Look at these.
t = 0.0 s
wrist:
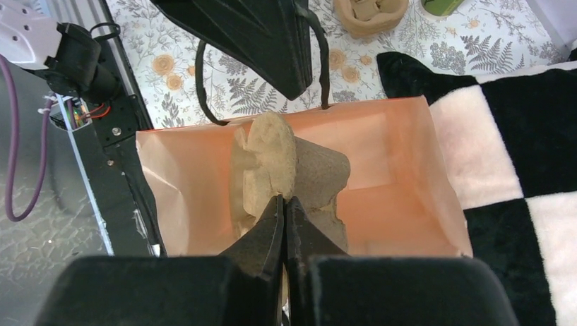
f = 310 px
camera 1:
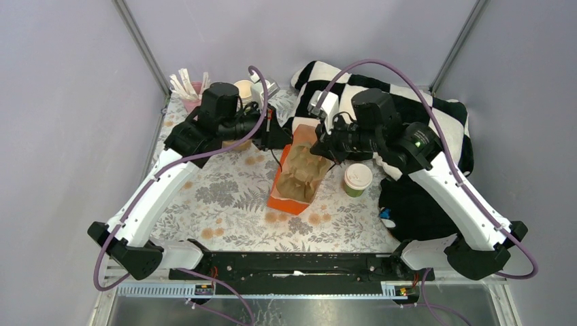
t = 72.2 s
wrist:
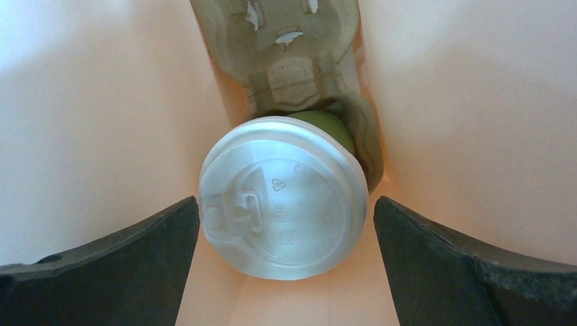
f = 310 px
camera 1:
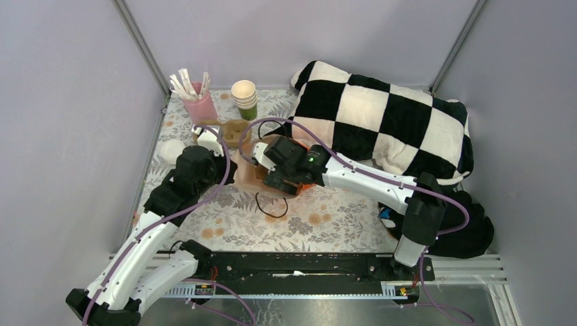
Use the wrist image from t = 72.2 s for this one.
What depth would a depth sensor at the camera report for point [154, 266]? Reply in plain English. Looking through the camera, point [154, 266] is about 10.0 centimeters away.
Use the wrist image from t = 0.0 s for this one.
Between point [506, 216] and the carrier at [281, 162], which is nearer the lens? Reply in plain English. Of the two, the carrier at [281, 162] and point [506, 216], the one nearest the camera is the carrier at [281, 162].
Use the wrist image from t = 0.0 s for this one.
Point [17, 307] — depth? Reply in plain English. The distance from the camera to point [17, 307] is 47.2 centimeters.
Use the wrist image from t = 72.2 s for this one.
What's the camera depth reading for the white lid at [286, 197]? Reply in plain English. The depth of the white lid at [286, 197] is 13.0 centimeters.
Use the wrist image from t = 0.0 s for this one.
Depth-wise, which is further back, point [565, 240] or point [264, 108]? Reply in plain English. Out of point [565, 240] and point [264, 108], the one further from the camera is point [264, 108].
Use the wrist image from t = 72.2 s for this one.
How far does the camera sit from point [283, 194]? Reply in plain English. The z-distance from the camera to point [283, 194] is 13.0 centimeters.
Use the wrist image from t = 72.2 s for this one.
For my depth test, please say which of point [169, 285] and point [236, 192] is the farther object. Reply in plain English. As for point [169, 285] and point [236, 192], the farther away is point [236, 192].
